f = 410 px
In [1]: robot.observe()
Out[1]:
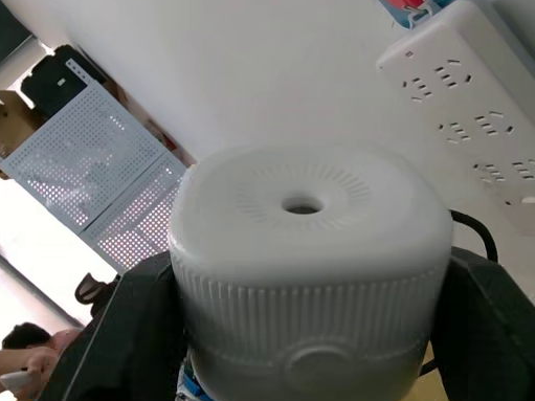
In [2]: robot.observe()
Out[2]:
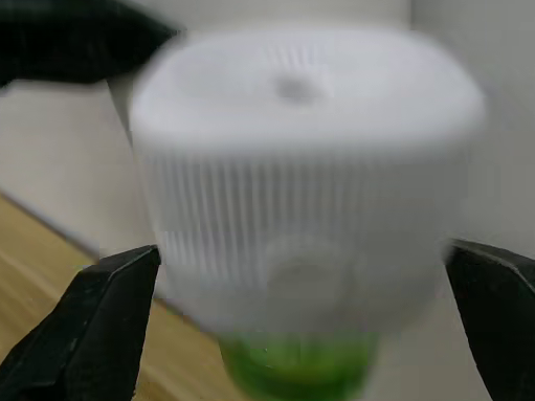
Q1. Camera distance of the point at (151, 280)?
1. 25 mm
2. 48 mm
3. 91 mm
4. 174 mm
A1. 3.

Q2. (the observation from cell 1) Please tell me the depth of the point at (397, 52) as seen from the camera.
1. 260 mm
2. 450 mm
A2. 1.

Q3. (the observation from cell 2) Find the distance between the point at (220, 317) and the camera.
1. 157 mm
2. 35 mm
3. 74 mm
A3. 3.

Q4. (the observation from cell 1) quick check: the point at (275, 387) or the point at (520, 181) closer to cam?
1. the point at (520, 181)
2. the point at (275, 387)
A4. 2.

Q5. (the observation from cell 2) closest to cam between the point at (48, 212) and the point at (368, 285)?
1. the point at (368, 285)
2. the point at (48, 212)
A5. 1.

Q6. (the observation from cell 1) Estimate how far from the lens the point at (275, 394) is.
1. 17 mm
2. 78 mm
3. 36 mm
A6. 2.

